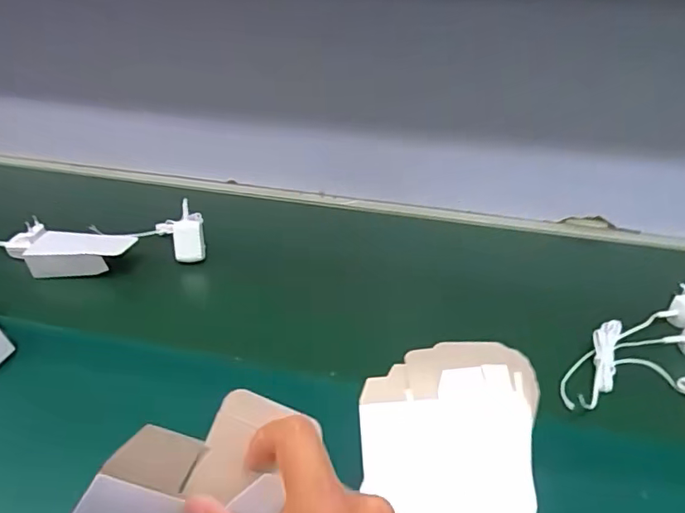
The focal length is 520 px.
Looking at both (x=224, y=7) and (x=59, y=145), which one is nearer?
(x=224, y=7)

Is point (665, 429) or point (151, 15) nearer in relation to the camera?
point (665, 429)

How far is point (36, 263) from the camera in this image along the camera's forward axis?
2.427ft

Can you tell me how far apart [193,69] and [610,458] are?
89.8 cm

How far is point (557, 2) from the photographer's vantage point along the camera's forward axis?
29.02 inches

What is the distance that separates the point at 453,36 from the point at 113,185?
0.703 m

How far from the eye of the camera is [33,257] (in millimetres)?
736

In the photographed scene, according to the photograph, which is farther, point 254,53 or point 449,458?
point 254,53

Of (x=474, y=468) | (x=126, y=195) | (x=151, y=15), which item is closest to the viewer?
(x=474, y=468)

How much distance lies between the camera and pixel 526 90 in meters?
0.904

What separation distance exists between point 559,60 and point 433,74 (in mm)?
204

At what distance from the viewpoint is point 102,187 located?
41.68 inches

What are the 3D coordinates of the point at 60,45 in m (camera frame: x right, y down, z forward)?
(-0.544, -0.410, 1.024)

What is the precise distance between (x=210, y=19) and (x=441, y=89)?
0.407m

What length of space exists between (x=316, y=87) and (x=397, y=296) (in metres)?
0.418

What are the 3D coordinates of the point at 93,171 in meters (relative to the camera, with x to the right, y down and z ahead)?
(-0.504, -0.172, 1.070)

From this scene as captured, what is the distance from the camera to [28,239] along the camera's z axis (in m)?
0.788

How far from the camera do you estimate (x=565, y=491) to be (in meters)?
0.465

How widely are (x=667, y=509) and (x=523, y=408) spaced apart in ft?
0.644

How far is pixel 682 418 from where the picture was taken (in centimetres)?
54.3

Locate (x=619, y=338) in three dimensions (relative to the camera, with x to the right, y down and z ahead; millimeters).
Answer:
(332, 98, 619)

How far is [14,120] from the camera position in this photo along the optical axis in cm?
110.9

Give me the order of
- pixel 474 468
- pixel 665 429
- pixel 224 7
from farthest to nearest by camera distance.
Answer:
1. pixel 224 7
2. pixel 665 429
3. pixel 474 468
